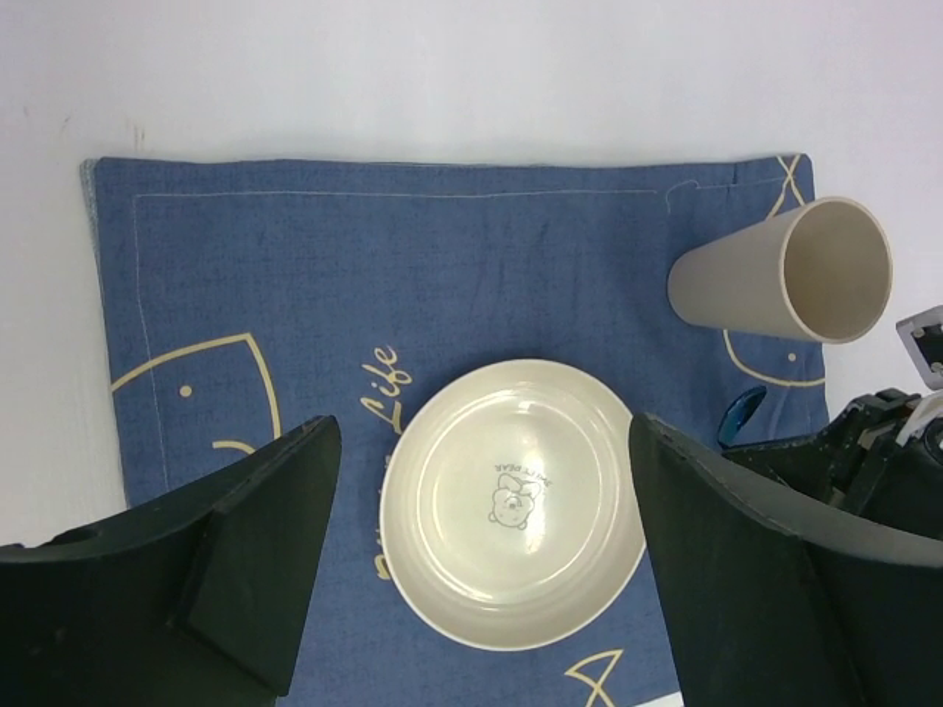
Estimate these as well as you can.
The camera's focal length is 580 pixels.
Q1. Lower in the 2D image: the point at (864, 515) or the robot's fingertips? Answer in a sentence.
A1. The point at (864, 515) is lower in the 2D image.

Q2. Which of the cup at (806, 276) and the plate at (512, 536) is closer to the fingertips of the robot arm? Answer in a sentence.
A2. Closest is the plate.

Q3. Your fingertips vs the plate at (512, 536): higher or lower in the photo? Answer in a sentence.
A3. The fingertips are higher in the photo.

